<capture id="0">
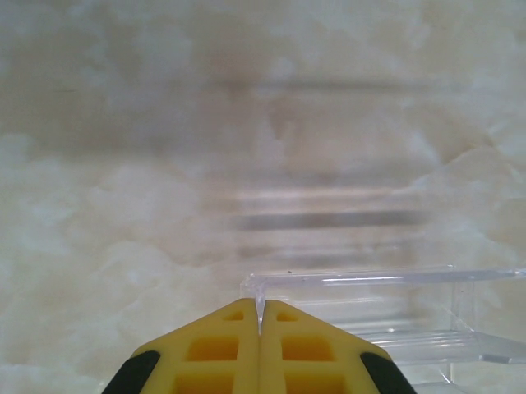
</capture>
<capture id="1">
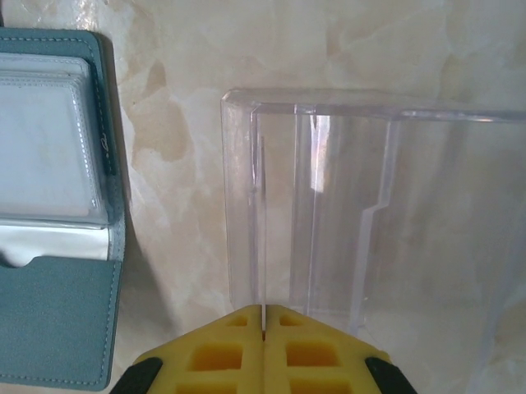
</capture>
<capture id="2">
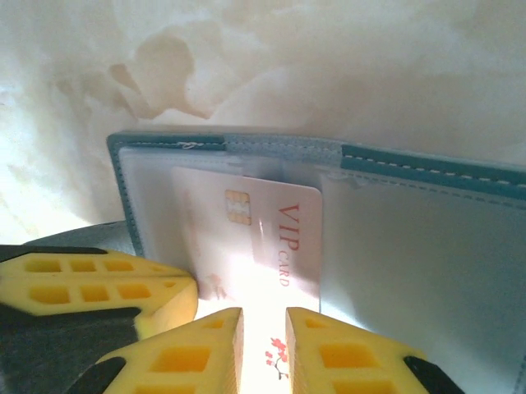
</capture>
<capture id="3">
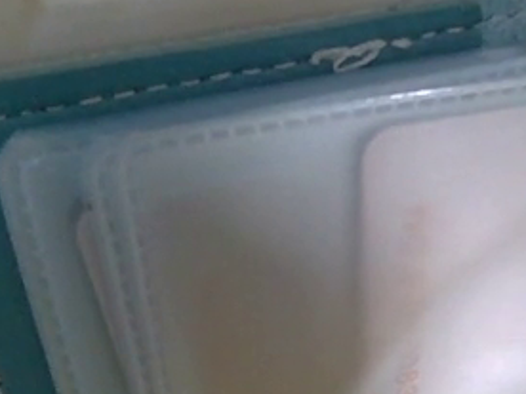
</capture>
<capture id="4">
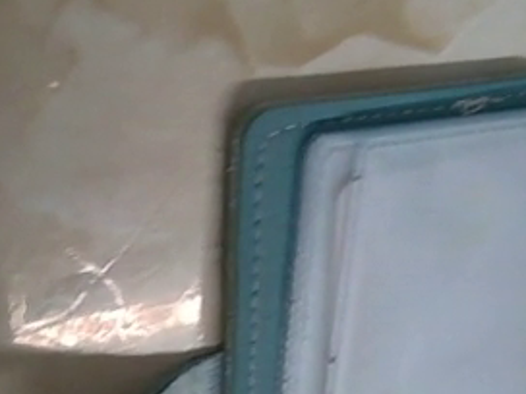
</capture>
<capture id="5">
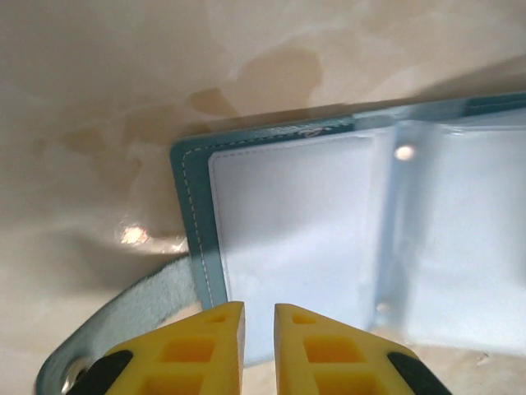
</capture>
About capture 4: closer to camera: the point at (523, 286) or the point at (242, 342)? Between the point at (523, 286) and the point at (242, 342), the lens is nearest to the point at (242, 342).
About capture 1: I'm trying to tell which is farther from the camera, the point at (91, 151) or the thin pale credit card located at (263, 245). Of the point at (91, 151) and the thin pale credit card located at (263, 245), the more remote from the camera is the thin pale credit card located at (263, 245).
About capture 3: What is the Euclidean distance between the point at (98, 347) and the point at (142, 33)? The segment joining the point at (98, 347) and the point at (142, 33) has a length of 1.2 inches.
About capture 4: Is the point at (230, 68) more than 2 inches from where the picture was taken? Yes.
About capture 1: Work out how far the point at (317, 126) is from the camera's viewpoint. The range from the camera to the point at (317, 126) is 5.1 inches.
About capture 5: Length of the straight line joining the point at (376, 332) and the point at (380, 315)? The point at (380, 315) lies at a distance from the point at (376, 332) of about 0.5 inches.
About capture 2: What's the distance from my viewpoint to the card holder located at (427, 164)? The camera sees the card holder located at (427, 164) at a depth of 3.1 inches.
